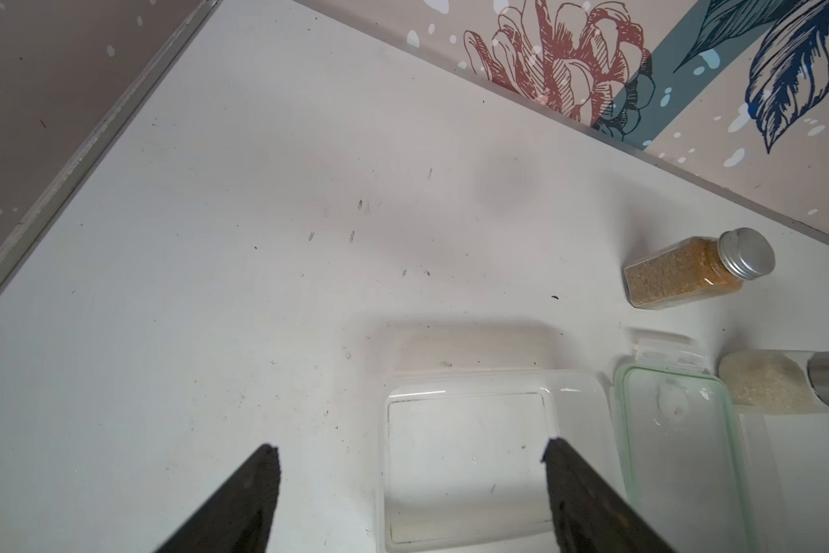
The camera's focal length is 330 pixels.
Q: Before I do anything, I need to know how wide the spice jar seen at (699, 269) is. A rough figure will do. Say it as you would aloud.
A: six centimetres
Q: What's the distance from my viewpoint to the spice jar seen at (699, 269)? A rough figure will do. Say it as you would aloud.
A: thirty-one centimetres
